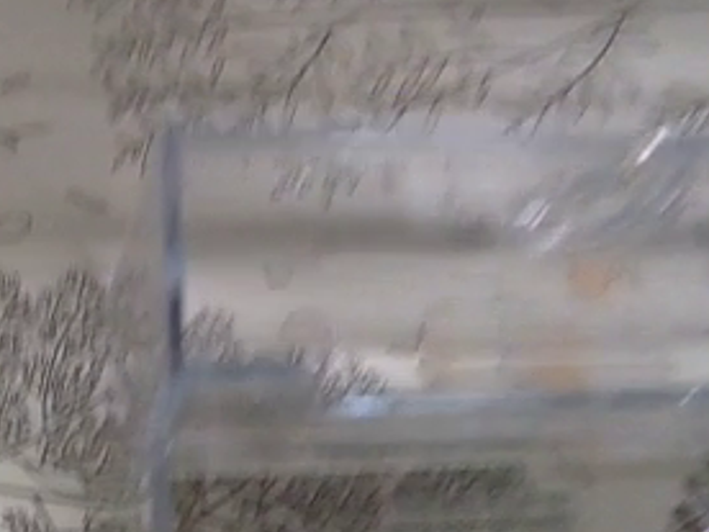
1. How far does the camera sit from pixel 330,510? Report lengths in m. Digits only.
0.185
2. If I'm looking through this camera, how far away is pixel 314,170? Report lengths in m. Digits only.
0.197
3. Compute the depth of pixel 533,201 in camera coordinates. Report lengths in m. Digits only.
0.208
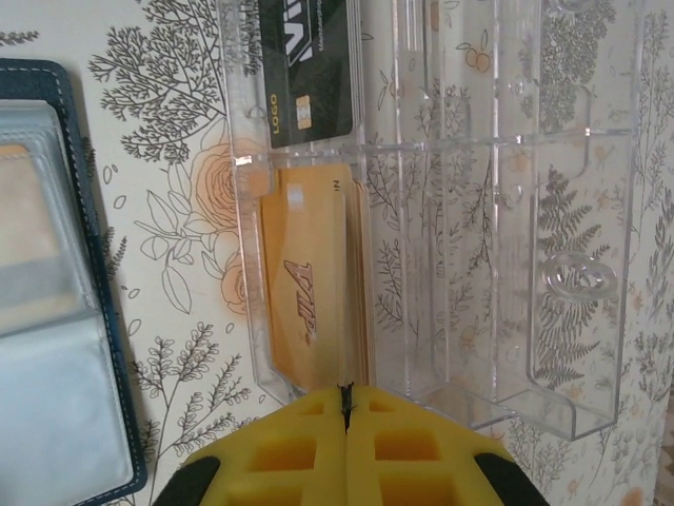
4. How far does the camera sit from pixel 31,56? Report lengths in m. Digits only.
0.133
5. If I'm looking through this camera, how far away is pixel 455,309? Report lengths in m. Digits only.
0.233
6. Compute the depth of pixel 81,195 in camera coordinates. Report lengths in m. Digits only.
0.141
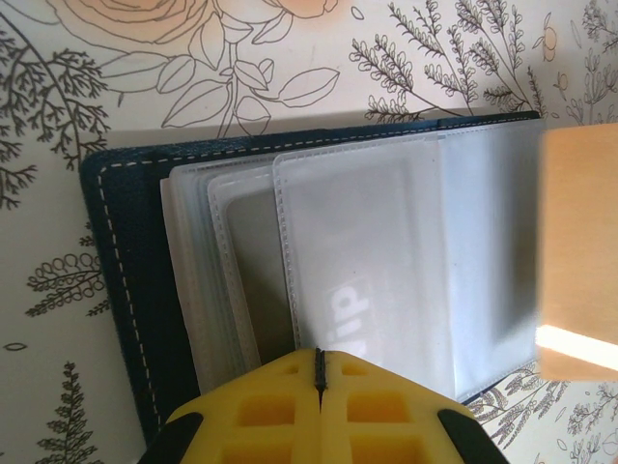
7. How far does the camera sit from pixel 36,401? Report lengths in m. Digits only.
0.075
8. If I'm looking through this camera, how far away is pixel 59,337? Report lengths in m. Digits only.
0.076
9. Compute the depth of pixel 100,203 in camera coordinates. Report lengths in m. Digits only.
0.075
